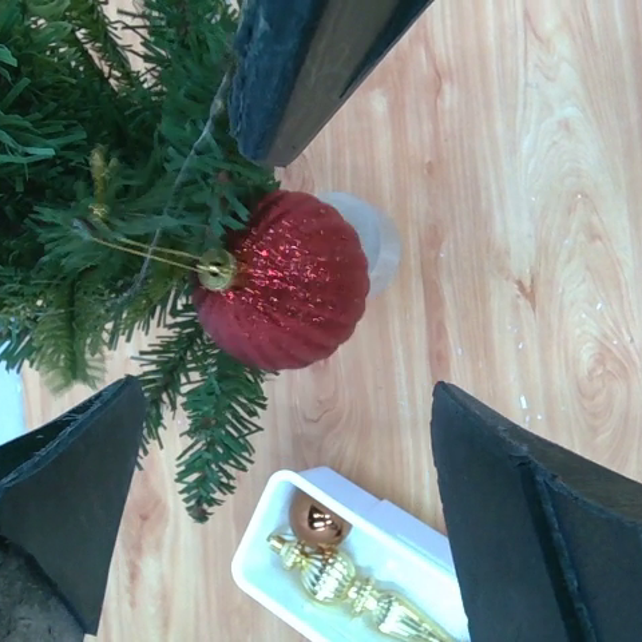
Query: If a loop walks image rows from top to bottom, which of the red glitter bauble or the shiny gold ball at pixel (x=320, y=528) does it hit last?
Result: The shiny gold ball.
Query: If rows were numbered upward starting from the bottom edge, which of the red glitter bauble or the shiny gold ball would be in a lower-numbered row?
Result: The shiny gold ball.
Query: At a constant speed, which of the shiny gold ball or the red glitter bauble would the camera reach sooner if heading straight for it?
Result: The red glitter bauble.
